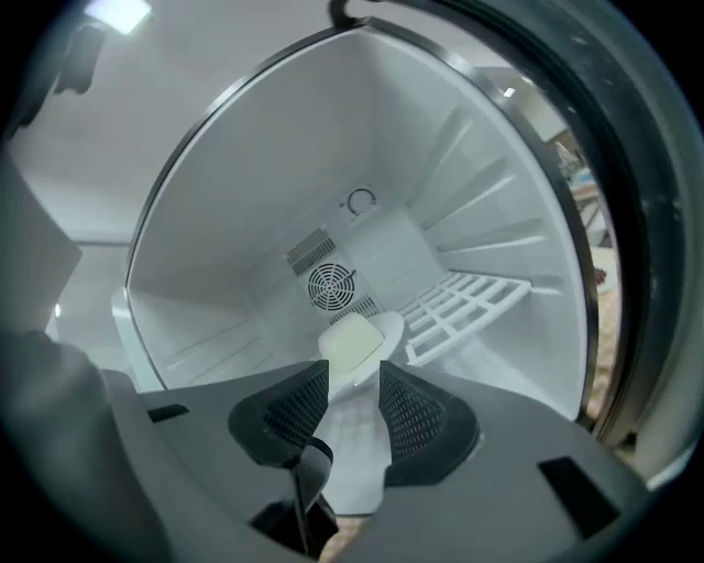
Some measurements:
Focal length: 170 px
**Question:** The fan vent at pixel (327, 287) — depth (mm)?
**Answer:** The fan vent at pixel (327, 287) appears at a camera distance of 277mm.

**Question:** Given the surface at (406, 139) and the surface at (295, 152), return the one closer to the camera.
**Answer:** Between the surface at (406, 139) and the surface at (295, 152), the one more in the foreground is the surface at (406, 139).

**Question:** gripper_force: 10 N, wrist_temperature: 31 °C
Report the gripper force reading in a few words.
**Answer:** 10 N

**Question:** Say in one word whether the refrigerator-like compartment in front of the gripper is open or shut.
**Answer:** Open

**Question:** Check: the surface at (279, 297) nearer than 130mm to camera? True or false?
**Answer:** false

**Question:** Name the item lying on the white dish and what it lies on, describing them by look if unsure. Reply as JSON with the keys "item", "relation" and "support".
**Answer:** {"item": "pale yellowish-white block", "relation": "on", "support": "white dish"}

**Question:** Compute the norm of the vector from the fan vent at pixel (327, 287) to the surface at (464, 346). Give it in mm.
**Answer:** The distance of the fan vent at pixel (327, 287) from the surface at (464, 346) is about 273mm.

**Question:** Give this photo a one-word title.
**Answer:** Fridge

